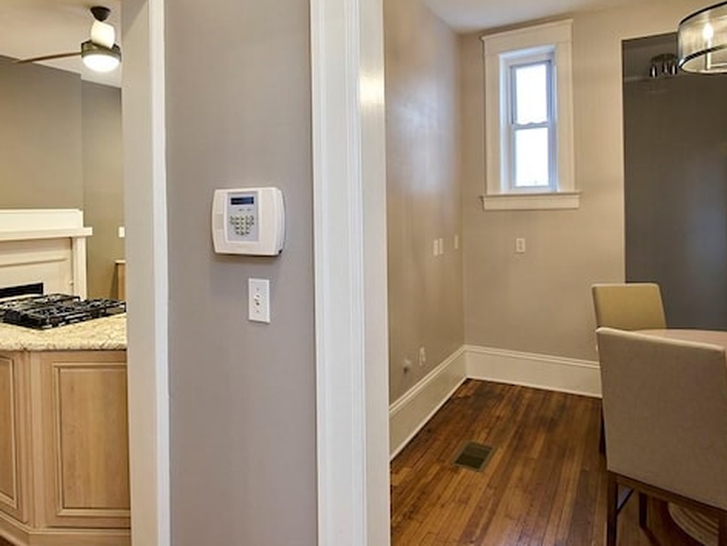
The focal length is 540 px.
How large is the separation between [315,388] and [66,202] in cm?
465

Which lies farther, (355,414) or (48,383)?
(48,383)

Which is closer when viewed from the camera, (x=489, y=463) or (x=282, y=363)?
(x=282, y=363)

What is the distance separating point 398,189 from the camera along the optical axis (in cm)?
324

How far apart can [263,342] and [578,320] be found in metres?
3.31

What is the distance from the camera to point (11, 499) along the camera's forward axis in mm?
2188

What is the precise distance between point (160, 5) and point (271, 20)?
392 mm

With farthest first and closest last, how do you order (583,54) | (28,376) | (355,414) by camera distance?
1. (583,54)
2. (28,376)
3. (355,414)

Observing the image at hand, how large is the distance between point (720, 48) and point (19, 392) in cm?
306

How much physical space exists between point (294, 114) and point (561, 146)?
3.25 meters

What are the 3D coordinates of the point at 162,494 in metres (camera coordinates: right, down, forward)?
(-0.60, 0.66, 1.59)

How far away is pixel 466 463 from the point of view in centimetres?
302

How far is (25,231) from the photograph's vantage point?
175 inches

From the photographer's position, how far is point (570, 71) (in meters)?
4.02

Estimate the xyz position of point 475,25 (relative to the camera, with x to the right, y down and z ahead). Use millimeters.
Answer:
(831, -1850, 4121)

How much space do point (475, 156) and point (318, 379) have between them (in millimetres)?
3469

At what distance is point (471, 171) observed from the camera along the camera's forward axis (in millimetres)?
4444

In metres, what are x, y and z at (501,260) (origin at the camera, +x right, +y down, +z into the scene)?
(1.09, -0.10, 4.40)

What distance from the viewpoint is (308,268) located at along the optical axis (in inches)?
52.8

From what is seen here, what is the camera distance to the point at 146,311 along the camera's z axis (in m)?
1.56

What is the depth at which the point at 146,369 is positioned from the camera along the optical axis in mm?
1572

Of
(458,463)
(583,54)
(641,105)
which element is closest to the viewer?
(458,463)

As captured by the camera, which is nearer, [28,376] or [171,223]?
[171,223]
